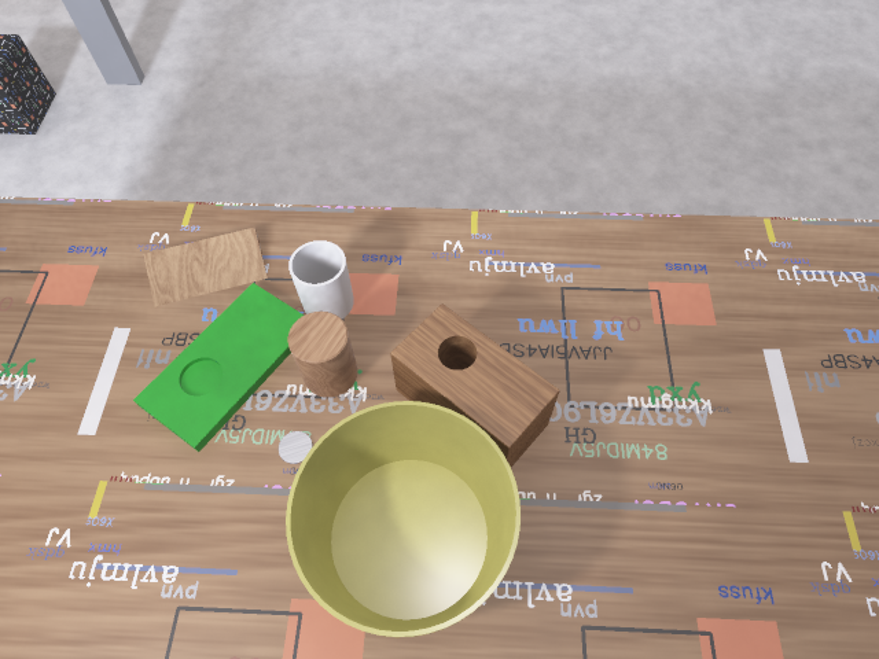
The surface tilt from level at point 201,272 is 16 deg.
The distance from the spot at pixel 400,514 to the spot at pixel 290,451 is 10 centimetres.
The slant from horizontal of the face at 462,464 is 75 deg.
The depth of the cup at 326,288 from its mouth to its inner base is 5 centimetres.
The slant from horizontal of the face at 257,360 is 0 deg.
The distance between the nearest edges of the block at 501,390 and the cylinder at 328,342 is 3 centimetres.
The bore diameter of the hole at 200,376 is 3 centimetres.
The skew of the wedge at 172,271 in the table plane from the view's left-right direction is 17 deg.
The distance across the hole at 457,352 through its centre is 3 centimetres.
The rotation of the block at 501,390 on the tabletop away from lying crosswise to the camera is 42 deg.
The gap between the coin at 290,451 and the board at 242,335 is 5 centimetres.
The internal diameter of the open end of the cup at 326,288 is 4 centimetres.
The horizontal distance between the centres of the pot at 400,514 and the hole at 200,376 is 21 centimetres.
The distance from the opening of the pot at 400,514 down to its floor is 7 centimetres.
